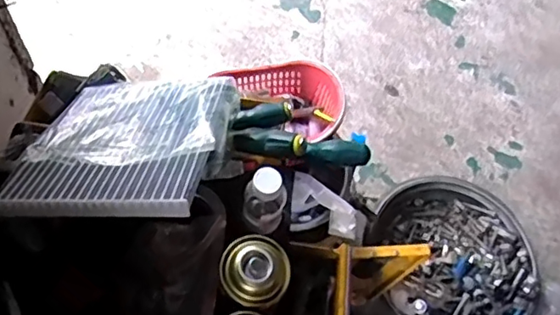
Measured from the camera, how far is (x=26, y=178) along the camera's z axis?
1.797 ft

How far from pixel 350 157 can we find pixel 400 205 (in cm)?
64.8

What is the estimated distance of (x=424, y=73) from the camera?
5.417 feet

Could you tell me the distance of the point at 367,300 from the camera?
119.2 cm

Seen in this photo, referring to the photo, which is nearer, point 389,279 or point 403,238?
point 389,279

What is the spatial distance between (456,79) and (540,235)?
0.47 meters

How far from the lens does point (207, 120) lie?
59.2 centimetres

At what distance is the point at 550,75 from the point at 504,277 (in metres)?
0.72

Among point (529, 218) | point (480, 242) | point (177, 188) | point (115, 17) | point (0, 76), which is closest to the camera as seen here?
point (177, 188)

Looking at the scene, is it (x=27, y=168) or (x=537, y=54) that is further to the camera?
(x=537, y=54)

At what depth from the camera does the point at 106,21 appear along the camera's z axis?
5.421 ft

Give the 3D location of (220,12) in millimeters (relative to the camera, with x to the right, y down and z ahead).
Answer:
(-180, -436, 1705)

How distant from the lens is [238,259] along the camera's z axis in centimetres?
51.6

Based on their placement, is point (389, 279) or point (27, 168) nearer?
point (27, 168)

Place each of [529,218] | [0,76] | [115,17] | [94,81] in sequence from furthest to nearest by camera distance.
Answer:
[115,17], [529,218], [0,76], [94,81]

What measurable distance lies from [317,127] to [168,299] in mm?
512

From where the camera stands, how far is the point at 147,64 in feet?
5.21

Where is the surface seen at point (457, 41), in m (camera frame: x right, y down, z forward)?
(0.524, -0.345, 1.728)

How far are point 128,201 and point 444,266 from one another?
2.876 ft

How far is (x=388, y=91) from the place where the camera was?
5.276 ft

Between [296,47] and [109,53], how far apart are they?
21.16 inches

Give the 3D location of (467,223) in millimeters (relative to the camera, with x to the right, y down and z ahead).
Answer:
(411, 145, 1318)

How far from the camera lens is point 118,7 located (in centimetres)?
169.7
